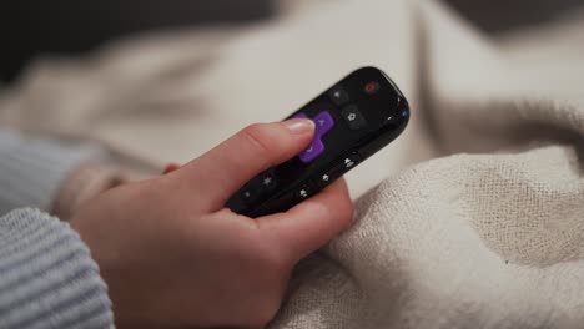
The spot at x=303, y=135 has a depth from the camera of 36.7 centimeters.
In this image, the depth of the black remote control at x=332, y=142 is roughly 37.1 centimeters.
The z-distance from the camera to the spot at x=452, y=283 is 33.5 centimeters.
